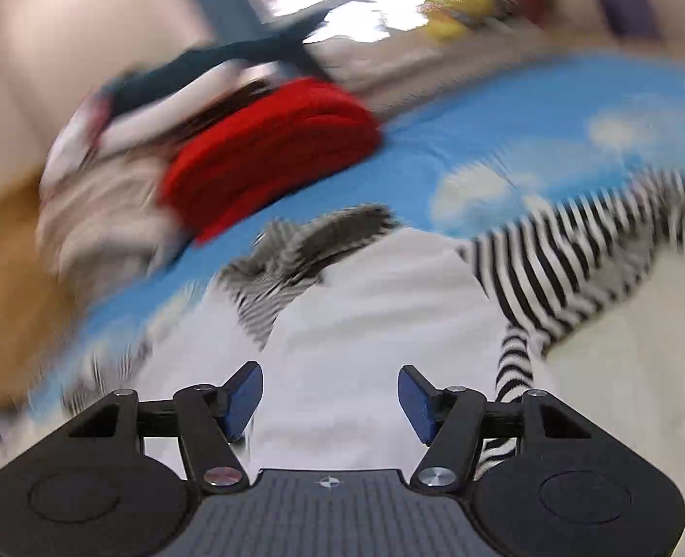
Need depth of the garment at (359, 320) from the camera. 367 mm.
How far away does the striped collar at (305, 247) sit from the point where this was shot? 493 mm.
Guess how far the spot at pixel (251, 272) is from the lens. 587 mm.
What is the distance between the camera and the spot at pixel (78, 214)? 944 mm.
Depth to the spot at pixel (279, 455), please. 266 mm.
